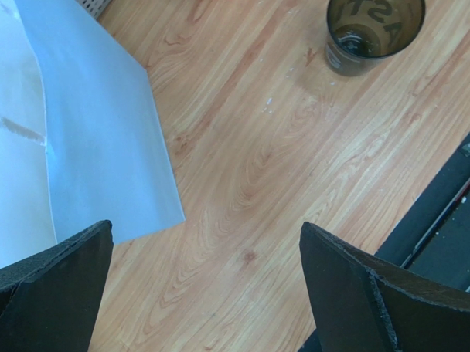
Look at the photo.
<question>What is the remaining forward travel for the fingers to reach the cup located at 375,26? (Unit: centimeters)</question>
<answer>30.7</answer>
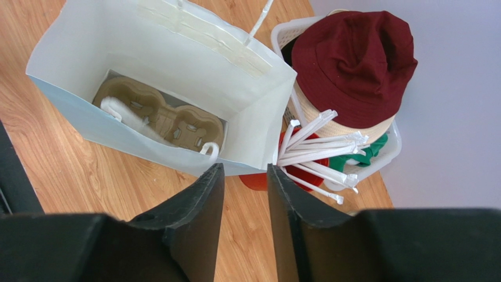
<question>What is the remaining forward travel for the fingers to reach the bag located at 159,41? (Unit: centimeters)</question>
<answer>21.0</answer>
